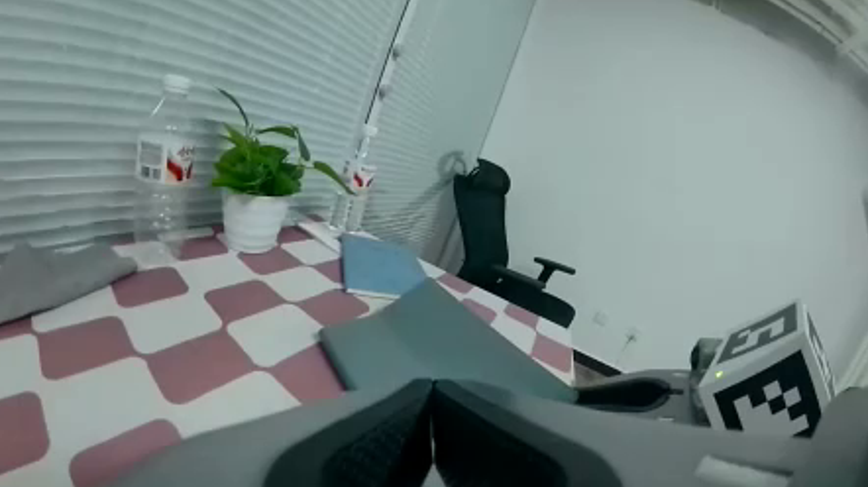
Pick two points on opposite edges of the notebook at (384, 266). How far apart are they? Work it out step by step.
Actual size ≈ 14.3 cm
Edges: (342, 263), (420, 270)
Size in the image = √((420 - 342)² + (270 - 263)²) = 78 px
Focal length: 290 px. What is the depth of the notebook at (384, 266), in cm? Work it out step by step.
Distance = focal length × actual size / size in the image = 290 × 14.3 / 78 = 53.2 cm
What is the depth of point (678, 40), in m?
1.369
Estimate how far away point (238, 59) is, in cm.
37.8
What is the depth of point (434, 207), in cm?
144.6
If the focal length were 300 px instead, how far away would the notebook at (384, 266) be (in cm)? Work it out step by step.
Distance = focal length × actual size / size in the image = 300 × 14.3 / 78 = 55.0 cm
